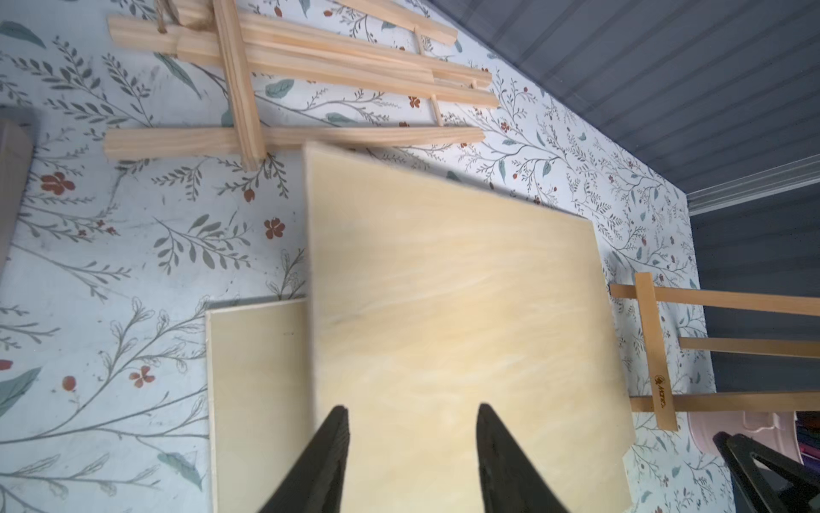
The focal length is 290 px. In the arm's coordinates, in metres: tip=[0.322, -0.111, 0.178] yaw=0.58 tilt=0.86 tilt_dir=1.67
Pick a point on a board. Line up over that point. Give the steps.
Board: at (260, 408)
Going straight down, the gripper lands at: (316, 373)
Offset right in the image ≈ -0.038 m
Offset up in the image ≈ -0.021 m
Image right, in the arm's axes = (cos(yaw), sin(yaw)) = (cos(0.58), sin(0.58)) = (0.836, 0.548)
Image up, in the arm's axes = (-sin(yaw), cos(yaw)) = (-0.548, 0.836)
Move = offset right × image right + offset up × image up = -0.038 × (0.836, 0.548) + (-0.021) × (-0.548, 0.836) = (-0.020, -0.038) m
Target = tip + move = (0.322, -0.111) + (-0.020, -0.038) = (0.302, -0.149) m
Length of the move = √((-0.020)² + (-0.038)²) = 0.043 m
Lined up before the move (within 0.02 m)? 0.043 ≥ 0.02, so no
